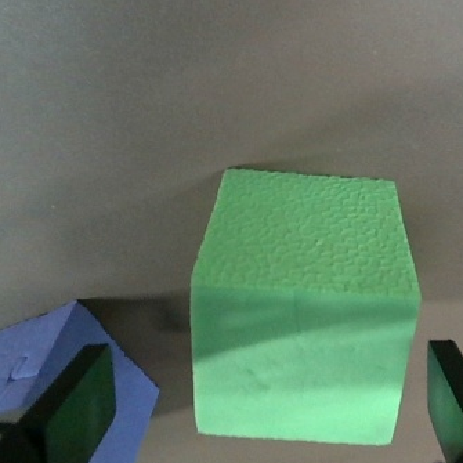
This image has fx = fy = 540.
The separation between the fingertips and the green block @ column 306, row 296 measures 4 centimetres.
The separation between the fingertips and the purple block @ column 10, row 365 measures 11 centimetres.
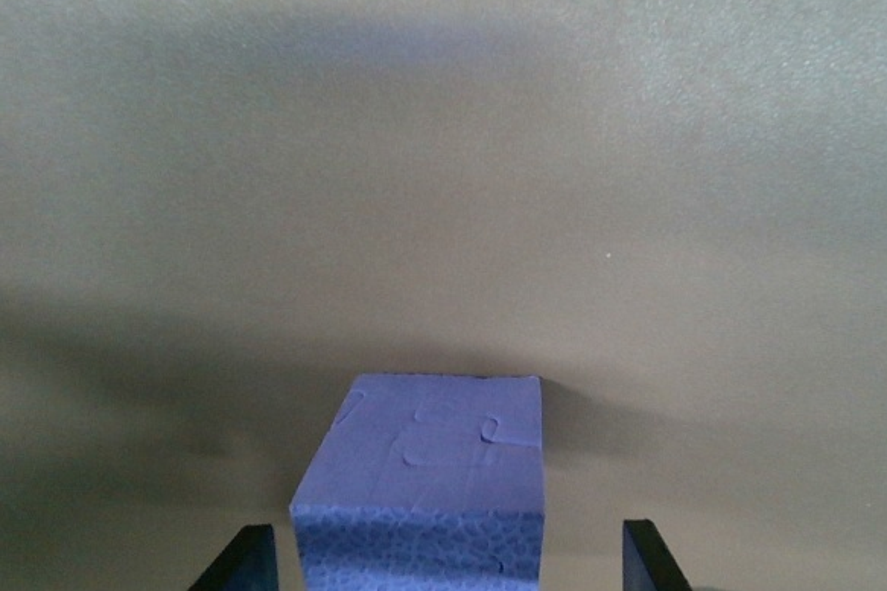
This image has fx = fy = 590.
The separation between the fingertips and the purple block @ column 417, row 509 measures 4 centimetres.
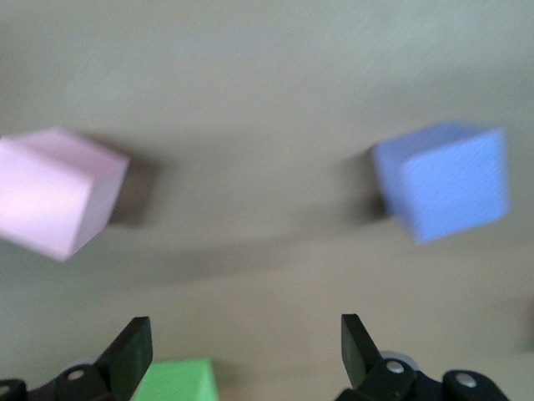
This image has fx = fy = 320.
The separation between the fingertips and the green block @ column 173, row 380 measures 19 centimetres.
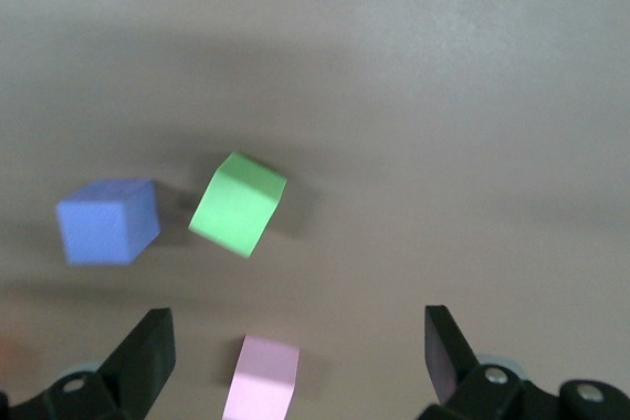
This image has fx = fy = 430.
The separation between the fingertips and the pink block @ column 263, row 384 measures 31 centimetres.
